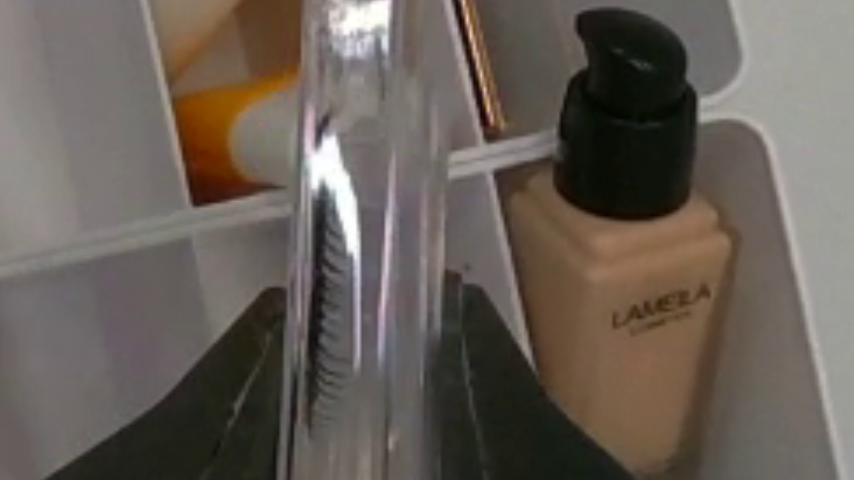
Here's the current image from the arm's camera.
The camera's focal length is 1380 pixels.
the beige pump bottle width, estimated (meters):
0.037
